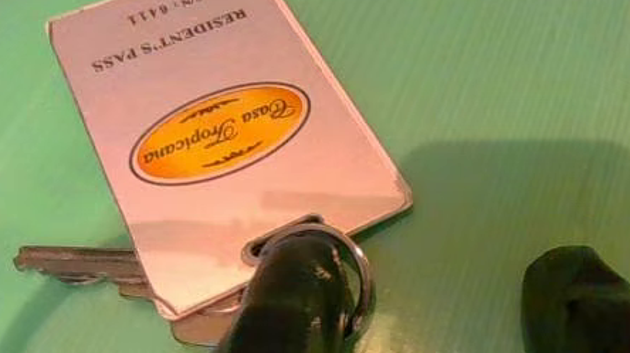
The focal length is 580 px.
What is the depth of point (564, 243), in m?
0.108
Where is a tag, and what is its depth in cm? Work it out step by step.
Position in the image: (227, 133)
Edge pixels: (105, 172), (336, 80)
Apparent size = √((336 - 105)² + (172 - 80)²) = 249 px
Actual size ≈ 5.1 cm
Depth = focal length · actual size / apparent size = 580 · 5.1 / 249 = 11.9 cm
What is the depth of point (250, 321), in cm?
7.7
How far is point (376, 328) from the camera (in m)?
0.103
